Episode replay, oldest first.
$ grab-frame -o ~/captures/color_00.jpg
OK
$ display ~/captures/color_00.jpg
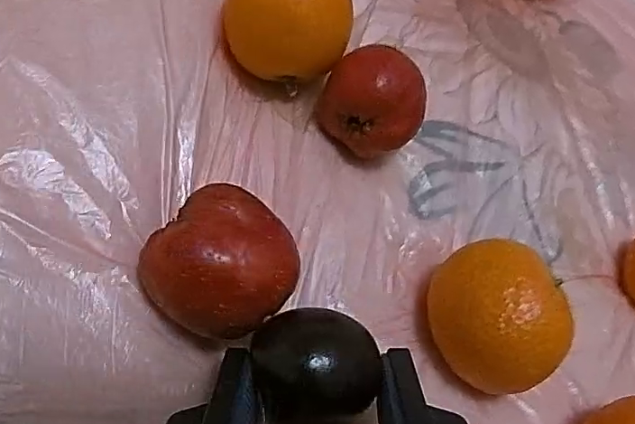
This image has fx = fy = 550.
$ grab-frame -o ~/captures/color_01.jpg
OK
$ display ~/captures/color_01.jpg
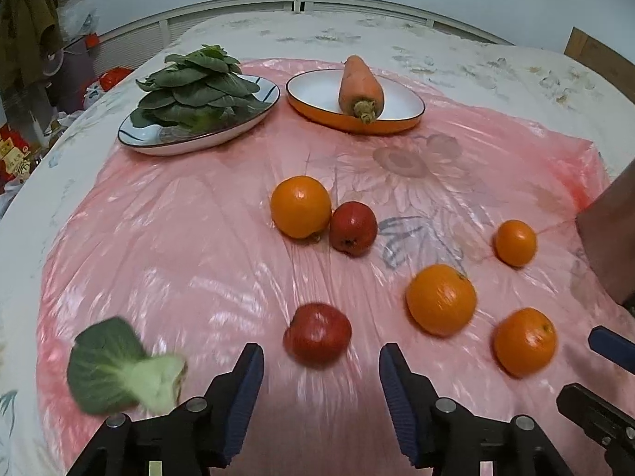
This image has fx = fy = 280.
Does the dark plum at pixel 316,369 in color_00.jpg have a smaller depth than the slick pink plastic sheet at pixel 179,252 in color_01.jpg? yes
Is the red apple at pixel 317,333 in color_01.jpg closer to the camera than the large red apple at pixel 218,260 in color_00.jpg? no
